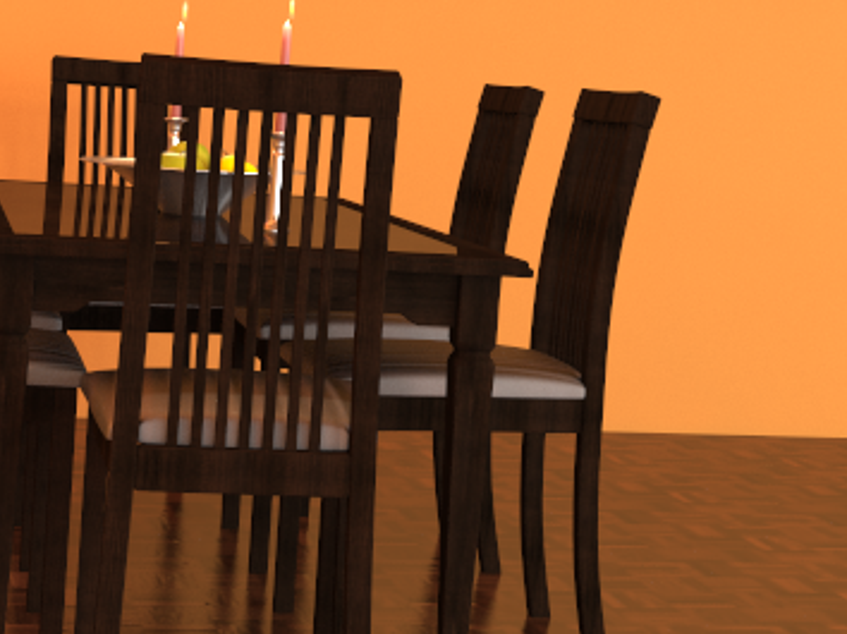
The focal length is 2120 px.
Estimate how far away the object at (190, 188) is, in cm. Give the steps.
Edge pixels: (81, 179), (276, 189)
Physical span ≈ 28.9 cm
Apparent span = sqrt((276 - 81)^2 + (189 - 179)^2) = 195 px
Depth = focal length * physical span / apparent span = 2120 * 28.9 / 195 = 314.2 cm
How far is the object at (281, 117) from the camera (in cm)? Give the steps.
Edge pixels: (290, 2), (271, 236)
Physical span ≈ 32.2 cm
Apparent span = sqrt((290 - 271)^2 + (236 - 2)^2) = 235 px
Depth = focal length * physical span / apparent span = 2120 * 32.2 / 235 = 290.5 cm
